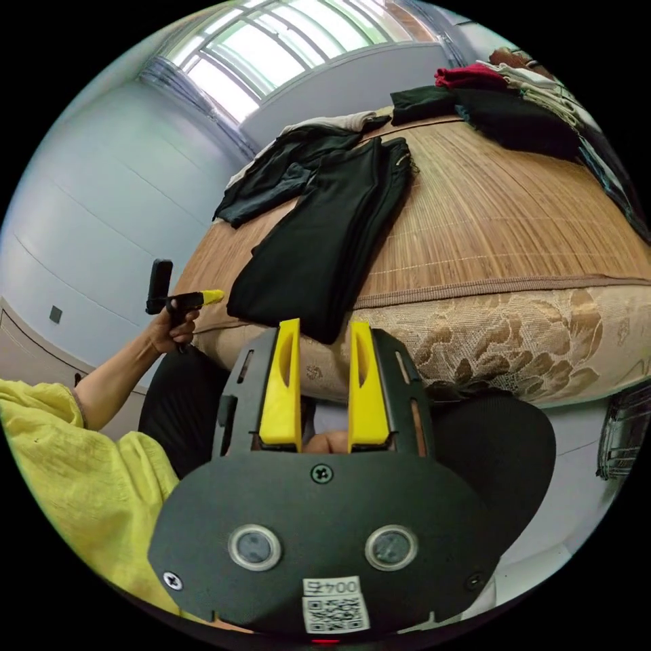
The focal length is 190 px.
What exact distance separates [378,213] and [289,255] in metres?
0.159

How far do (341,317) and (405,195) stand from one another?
257 mm

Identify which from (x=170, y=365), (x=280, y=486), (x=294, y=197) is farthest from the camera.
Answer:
(x=294, y=197)

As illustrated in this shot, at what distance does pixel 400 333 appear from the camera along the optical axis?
19.3 centimetres

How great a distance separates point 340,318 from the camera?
0.732ft

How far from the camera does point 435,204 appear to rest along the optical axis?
22.5cm

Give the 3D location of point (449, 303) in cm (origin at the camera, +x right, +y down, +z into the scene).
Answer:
(12.5, -2.8, 16.9)

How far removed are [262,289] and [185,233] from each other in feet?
5.655

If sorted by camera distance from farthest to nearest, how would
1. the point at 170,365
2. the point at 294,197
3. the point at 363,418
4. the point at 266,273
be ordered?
the point at 294,197 > the point at 170,365 > the point at 266,273 > the point at 363,418

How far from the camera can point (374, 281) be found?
0.743 feet

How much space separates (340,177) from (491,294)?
1.300 ft

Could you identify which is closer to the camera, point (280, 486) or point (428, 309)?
point (280, 486)

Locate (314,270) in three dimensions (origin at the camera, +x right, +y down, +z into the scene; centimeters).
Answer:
(-1.7, -8.4, 25.3)

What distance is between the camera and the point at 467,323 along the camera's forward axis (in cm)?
15.5

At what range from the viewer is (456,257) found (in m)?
0.179

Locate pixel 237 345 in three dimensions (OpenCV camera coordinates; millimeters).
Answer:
(-176, 28, 351)

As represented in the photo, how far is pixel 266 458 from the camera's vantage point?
48 mm

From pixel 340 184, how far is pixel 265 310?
1.054 feet

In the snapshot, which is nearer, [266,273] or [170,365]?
[266,273]

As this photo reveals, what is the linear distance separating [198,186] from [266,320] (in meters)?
2.086

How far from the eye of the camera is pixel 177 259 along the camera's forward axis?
1.265m

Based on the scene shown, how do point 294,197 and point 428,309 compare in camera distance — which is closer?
point 428,309

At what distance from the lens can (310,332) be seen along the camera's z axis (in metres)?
0.232
